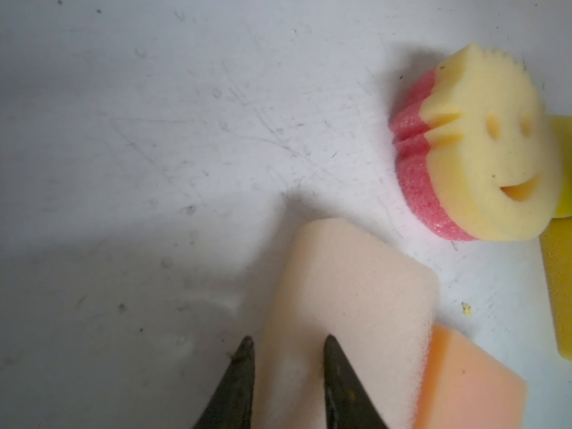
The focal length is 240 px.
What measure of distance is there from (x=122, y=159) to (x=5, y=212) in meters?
0.04

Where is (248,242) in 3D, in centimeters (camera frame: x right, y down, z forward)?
(-1.7, 1.1, 10.8)

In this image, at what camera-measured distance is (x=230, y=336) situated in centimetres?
10.4

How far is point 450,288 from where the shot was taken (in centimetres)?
15.7

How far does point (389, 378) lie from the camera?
96 millimetres

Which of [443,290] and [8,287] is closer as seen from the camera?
[8,287]

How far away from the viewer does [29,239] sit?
80 mm

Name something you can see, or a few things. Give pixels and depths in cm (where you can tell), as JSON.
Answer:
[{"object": "salmon sponge", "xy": [466, 383], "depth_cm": 11.7}, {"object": "cream sponge", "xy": [346, 283]}]

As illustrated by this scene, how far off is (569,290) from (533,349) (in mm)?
54

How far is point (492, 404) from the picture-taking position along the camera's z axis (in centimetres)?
12.3

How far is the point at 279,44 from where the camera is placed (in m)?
0.12

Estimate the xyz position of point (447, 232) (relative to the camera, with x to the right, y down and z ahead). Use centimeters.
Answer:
(9.7, 1.0, 14.4)

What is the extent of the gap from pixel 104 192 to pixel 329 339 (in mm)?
98

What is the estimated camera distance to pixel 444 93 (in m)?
0.12

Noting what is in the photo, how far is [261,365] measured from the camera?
9.4 centimetres

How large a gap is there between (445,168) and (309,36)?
0.10 metres

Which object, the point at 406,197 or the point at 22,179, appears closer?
the point at 22,179

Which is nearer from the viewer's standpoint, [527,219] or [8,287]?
[8,287]
